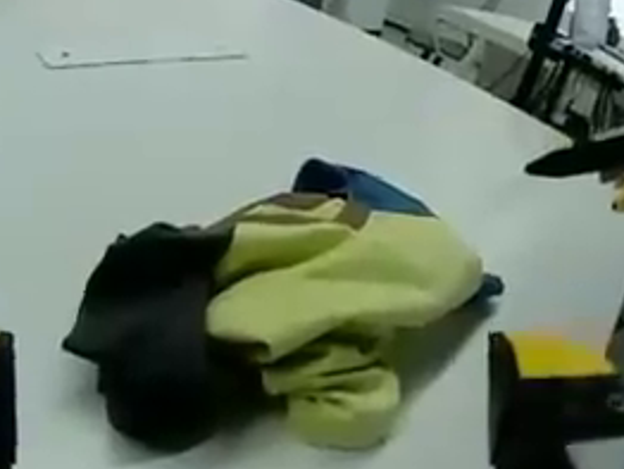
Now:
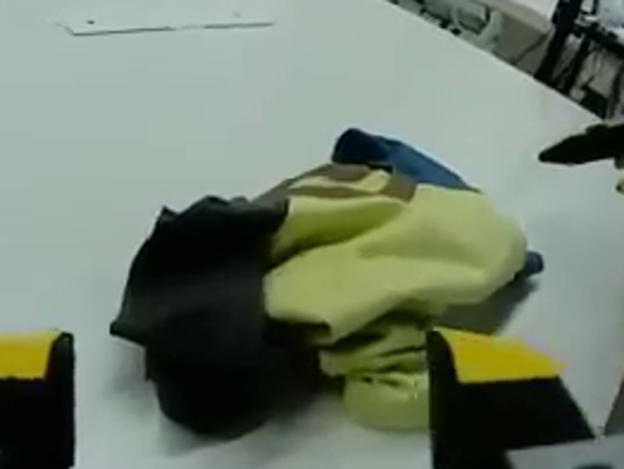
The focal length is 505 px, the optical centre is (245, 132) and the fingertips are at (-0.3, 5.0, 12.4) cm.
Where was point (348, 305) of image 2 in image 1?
[288, 326]
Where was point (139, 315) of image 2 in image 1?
[90, 333]
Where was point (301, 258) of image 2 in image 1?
[247, 281]
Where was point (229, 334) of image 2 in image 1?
[176, 352]
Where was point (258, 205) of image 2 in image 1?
[209, 232]
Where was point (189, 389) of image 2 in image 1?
[137, 403]
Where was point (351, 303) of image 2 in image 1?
[291, 324]
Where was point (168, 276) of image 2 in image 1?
[119, 297]
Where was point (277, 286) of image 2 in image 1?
[220, 307]
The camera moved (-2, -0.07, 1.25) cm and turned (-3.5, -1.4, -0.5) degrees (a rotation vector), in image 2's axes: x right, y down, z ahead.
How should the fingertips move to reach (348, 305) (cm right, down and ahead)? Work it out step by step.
In image 1: (288, 326)
Lens distortion: too large to triangulate
Estimated depth ≈ 19.7 cm
Right of the camera ≈ 4.3 cm
Down from the camera ≈ 7.2 cm
From the fingertips = (right, down, depth) − fingertips = (4.3, 7.2, 19.7) − (-0.3, 5.0, 12.4) = (4.6, 2.2, 7.3) cm
Between the fingers? no
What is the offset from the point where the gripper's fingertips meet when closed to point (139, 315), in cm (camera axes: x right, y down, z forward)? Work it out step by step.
In image 1: (90, 333)
Lens distortion: too large to triangulate
Estimated depth ≈ 19.6 cm
Right of the camera ≈ -4.4 cm
Down from the camera ≈ 7.6 cm
From the fingertips = (right, down, depth) − fingertips = (-4.4, 7.6, 19.6) − (-0.3, 5.0, 12.4) = (-4.1, 2.6, 7.2) cm
Between the fingers? no
